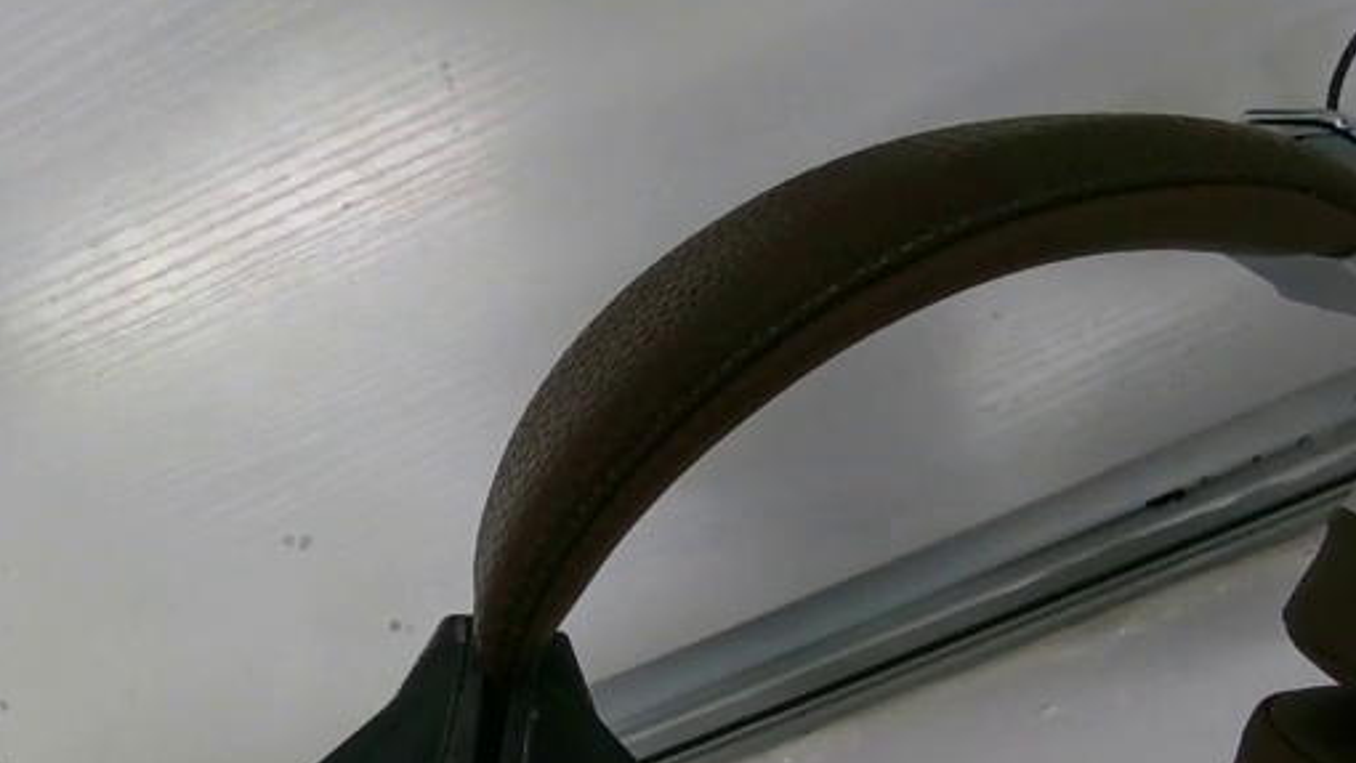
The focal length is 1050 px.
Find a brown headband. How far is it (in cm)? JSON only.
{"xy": [902, 224], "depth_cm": 10.2}
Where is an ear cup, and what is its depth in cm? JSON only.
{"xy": [1344, 610], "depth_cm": 16.0}
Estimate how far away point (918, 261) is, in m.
0.101
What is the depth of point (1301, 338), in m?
0.306
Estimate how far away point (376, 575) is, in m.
0.326
